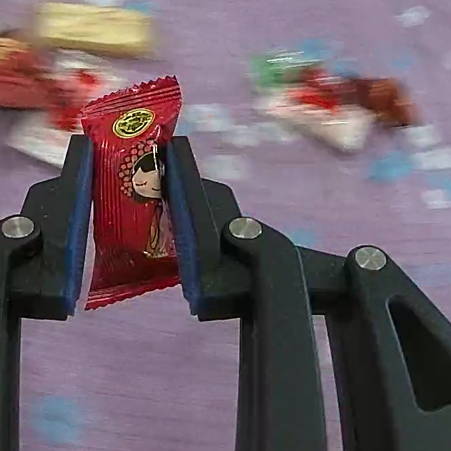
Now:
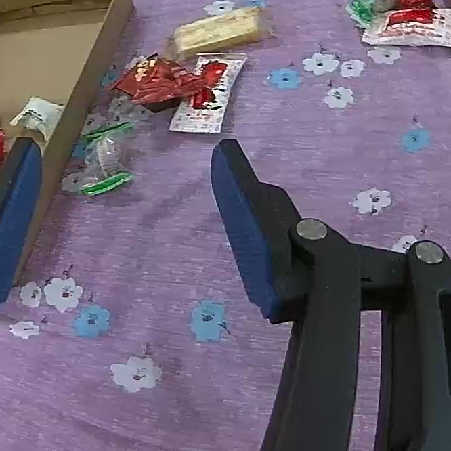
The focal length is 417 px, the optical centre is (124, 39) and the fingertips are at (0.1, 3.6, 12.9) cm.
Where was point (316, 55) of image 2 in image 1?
[204, 106]
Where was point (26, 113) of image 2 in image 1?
out of view
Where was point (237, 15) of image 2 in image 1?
[125, 17]
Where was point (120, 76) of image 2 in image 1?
out of view
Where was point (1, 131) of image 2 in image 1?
out of view
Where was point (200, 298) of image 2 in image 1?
[43, 392]
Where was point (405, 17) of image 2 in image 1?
[309, 99]
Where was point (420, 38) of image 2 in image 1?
[320, 128]
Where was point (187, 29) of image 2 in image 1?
[59, 10]
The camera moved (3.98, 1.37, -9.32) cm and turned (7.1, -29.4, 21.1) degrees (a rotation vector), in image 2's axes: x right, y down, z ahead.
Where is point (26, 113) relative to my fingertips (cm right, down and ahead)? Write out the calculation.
Same point in image 1: out of view, so can't triangulate
Depth by eye ≈ 33.5 cm
Right of the camera ≈ -8.2 cm
Down from the camera ≈ 6.1 cm
From the fingertips = (right, down, depth) - fingertips = (-8.2, 6.1, 33.5) - (0.1, 3.6, 12.9) = (-8.3, 2.5, 20.6) cm
Is that point where the fingertips would close? no
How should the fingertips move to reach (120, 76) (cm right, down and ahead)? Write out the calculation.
Same point in image 1: out of view, so can't triangulate
Depth by eye ≈ 36.0 cm
Right of the camera = (x - centre x) × depth / focal length = (120 - 124) × 36.0 / 417 = -0.3 cm
Down from the camera = (y - centre y) × depth / focal length = (76 - 39) × 36.0 / 417 = 3.2 cm
From the fingertips = (right, down, depth) - fingertips = (-0.3, 3.2, 36.0) - (0.1, 3.6, 12.9) = (-0.4, -0.4, 23.1) cm
Is that point where the fingertips would close? no
